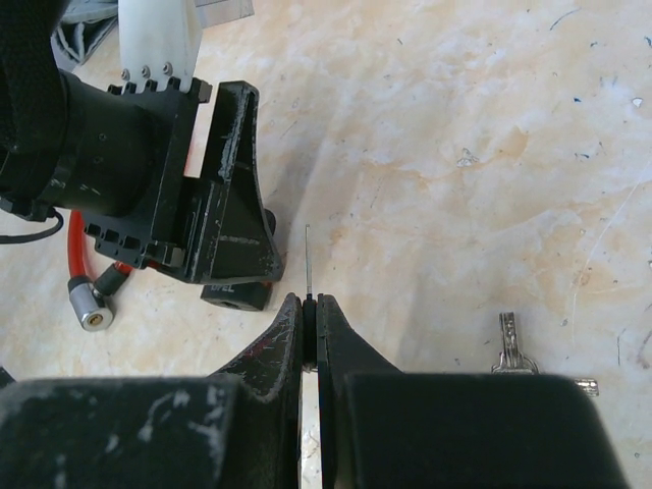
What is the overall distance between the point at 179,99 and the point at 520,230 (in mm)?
174

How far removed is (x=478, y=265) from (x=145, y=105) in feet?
0.601

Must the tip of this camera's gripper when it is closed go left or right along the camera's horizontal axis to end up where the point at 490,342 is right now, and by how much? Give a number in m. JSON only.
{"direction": "right", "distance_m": 0.082}

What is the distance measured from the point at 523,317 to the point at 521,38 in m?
0.169

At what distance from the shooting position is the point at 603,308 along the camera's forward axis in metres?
0.171

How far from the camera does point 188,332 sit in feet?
0.960

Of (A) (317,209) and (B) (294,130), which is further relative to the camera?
(B) (294,130)

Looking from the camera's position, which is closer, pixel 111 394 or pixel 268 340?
pixel 111 394

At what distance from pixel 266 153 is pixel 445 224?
0.162m

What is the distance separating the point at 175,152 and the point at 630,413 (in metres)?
0.218

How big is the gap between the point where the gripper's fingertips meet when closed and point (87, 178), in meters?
0.108

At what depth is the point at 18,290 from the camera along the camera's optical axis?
1.495 feet

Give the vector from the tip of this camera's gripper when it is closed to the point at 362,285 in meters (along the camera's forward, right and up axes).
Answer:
(0.085, 0.025, -0.002)

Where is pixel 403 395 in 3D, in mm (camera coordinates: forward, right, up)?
(33, 7, -12)

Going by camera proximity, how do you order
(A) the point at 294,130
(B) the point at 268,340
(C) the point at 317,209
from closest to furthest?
(B) the point at 268,340 → (C) the point at 317,209 → (A) the point at 294,130

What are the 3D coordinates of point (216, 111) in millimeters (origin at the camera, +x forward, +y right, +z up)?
(198, -55, 68)

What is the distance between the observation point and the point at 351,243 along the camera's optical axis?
24.8 centimetres

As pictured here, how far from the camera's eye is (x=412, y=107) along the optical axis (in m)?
0.261

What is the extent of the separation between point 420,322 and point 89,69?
24.94 inches

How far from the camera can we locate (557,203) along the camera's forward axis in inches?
7.70

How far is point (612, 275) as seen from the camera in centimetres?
17.4

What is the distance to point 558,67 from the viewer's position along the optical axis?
219 millimetres

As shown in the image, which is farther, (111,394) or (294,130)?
(294,130)

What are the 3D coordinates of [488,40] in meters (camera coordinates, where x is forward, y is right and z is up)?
(0.250, 0.103, 0.131)

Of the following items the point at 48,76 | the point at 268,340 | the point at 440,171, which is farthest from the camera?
the point at 440,171

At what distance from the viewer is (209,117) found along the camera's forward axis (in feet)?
1.245

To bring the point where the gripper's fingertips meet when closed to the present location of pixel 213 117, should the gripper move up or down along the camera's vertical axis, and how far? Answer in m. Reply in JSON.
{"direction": "up", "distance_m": 0.085}
